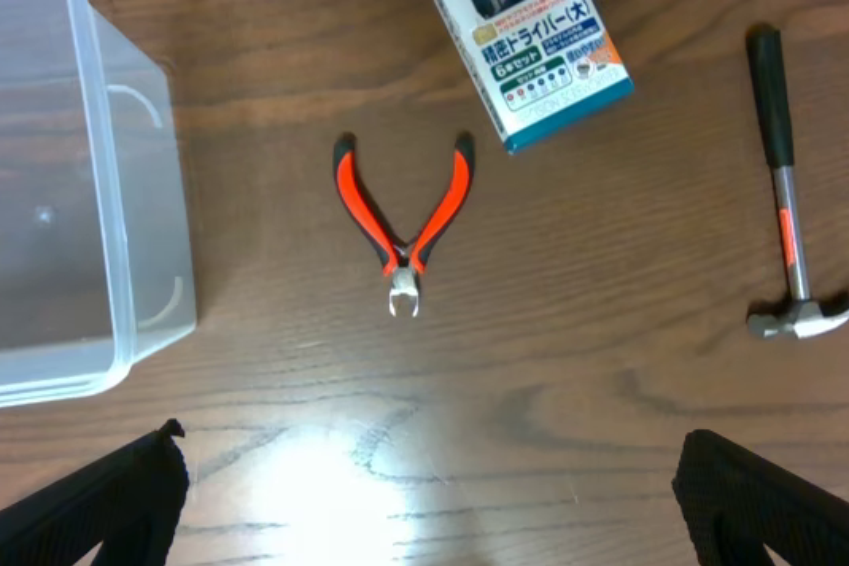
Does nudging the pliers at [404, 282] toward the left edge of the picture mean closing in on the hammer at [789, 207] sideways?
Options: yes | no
no
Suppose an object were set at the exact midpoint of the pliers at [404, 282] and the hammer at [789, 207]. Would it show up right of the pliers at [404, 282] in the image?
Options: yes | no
yes
